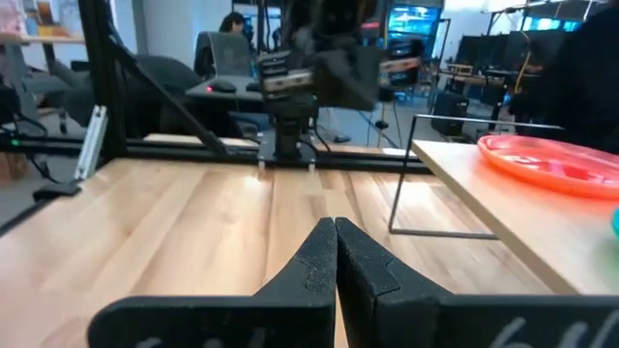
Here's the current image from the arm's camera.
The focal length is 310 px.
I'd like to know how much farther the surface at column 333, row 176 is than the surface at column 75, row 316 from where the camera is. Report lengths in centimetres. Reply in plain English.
The surface at column 333, row 176 is 36.5 cm farther back.
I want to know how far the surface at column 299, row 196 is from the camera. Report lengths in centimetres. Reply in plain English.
Its depth is about 56.0 cm.
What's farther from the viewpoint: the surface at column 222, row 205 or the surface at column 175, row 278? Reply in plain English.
The surface at column 222, row 205 is more distant.
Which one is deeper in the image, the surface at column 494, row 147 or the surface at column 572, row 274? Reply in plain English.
It would be the surface at column 494, row 147.
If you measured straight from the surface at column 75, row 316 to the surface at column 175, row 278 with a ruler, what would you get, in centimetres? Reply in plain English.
Roughly 9.2 cm.
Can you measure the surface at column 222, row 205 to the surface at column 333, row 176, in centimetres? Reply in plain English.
Estimated: 24.7 cm.
